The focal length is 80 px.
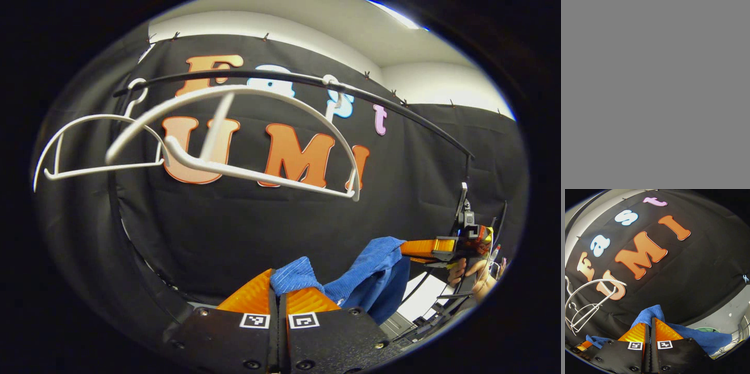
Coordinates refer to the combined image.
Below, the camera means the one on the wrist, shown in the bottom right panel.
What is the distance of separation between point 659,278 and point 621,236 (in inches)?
22.62

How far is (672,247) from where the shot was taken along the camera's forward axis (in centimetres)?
63.9

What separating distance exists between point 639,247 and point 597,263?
0.49m

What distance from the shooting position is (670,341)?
65 mm

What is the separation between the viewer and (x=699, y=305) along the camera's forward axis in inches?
33.89

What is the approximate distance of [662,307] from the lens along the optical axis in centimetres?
84.5

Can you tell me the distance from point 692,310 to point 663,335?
0.97 metres

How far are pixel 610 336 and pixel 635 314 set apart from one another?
1.540 ft

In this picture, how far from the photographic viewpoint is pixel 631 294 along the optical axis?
0.78m

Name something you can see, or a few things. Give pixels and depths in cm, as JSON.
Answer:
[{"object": "blue cloth", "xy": [650, 315], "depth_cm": 14.9}]

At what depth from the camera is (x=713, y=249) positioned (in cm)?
61.5

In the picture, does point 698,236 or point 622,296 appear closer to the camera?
point 698,236

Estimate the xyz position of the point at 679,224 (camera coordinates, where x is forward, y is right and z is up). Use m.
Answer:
(0.557, 0.216, 0.582)

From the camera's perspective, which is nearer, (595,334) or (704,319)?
(595,334)

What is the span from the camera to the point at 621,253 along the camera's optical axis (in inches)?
25.81

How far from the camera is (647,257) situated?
0.67 metres

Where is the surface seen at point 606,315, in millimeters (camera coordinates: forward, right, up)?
(719, -558, -439)
